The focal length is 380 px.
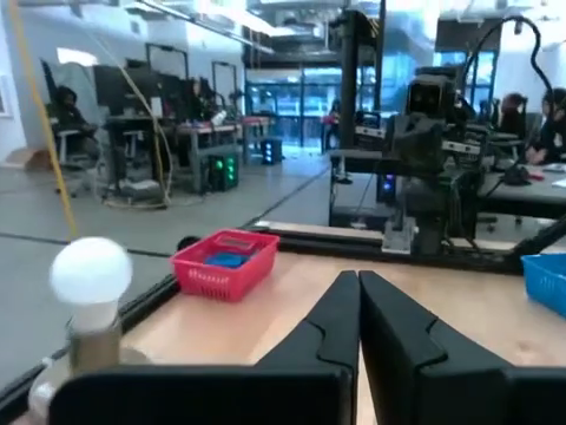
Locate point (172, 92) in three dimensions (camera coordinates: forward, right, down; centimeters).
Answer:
(445.2, -123.4, -135.1)

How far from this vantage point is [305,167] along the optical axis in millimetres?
5006

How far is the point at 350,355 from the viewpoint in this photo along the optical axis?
0.198 feet

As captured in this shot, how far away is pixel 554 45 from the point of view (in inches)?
152.54

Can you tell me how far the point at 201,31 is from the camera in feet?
16.01

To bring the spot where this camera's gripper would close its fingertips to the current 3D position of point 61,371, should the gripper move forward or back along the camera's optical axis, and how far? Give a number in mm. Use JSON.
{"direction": "forward", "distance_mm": 256}

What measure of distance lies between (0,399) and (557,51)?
5.19 meters

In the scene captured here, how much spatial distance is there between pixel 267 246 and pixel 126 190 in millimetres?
3844

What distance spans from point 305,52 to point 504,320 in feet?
15.71

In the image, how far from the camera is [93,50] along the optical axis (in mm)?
4810

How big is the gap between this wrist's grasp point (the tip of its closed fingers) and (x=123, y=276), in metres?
0.27

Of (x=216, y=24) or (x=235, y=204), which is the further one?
(x=216, y=24)

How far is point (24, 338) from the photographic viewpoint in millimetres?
1965

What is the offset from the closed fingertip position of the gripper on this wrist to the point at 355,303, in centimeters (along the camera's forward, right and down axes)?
(-2.7, -0.5, -0.1)

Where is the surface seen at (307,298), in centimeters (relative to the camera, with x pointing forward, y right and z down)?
(54.8, 3.6, 12.3)

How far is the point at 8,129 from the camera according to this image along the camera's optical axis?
5.29 meters

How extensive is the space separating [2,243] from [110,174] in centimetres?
117.7

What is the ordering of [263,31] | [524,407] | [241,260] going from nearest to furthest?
[524,407]
[241,260]
[263,31]

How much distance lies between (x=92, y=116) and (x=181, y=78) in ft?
3.49

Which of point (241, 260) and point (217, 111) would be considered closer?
point (241, 260)

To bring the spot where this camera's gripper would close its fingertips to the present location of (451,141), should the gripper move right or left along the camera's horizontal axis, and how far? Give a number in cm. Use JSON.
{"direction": "right", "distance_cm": 20.2}

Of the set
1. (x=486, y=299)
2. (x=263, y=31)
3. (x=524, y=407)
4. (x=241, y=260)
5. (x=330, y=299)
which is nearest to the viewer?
(x=524, y=407)

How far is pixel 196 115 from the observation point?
184.97 inches

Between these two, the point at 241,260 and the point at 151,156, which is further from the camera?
the point at 151,156

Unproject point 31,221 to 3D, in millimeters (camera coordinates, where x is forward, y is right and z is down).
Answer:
(3762, -2331, 84)

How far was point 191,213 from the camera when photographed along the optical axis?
391.1cm

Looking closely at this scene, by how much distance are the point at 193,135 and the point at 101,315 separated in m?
4.29
